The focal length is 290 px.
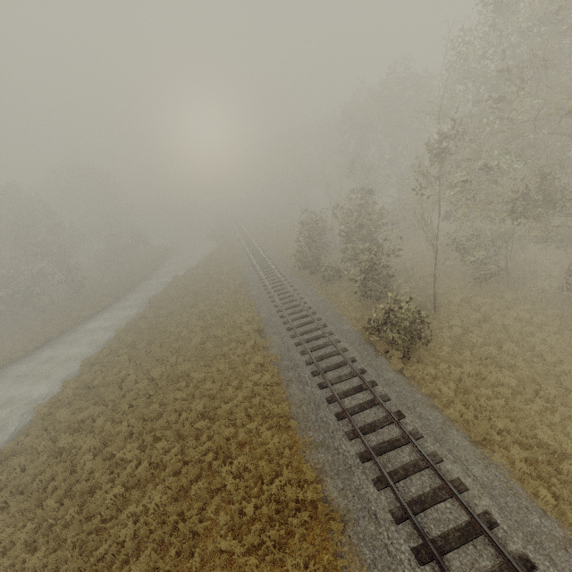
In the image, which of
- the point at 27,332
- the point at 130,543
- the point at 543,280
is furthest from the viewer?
the point at 27,332

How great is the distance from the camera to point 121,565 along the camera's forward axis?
9.32m

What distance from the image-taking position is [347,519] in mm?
8820

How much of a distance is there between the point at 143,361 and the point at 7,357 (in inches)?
621

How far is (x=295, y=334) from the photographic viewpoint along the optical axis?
18.4 m

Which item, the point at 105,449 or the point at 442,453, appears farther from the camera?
the point at 105,449

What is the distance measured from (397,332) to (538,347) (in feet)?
20.7

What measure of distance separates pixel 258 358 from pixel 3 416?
17.3 metres

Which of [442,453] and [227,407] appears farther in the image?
[227,407]

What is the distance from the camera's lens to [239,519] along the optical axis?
380 inches

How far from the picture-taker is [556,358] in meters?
12.9

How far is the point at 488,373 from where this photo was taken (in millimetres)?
13438

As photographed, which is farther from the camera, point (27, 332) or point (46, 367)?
point (27, 332)

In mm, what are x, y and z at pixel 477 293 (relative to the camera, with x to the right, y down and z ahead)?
(12966, 514, 19344)

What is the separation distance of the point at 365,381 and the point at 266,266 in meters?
21.3

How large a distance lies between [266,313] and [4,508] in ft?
53.7

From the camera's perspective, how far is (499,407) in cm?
1116

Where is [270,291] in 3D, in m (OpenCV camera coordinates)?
(-1.40, 0.52, 25.64)

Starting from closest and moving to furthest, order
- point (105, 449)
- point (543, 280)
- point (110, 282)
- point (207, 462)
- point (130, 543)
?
1. point (130, 543)
2. point (207, 462)
3. point (105, 449)
4. point (543, 280)
5. point (110, 282)

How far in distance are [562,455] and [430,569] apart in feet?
20.7
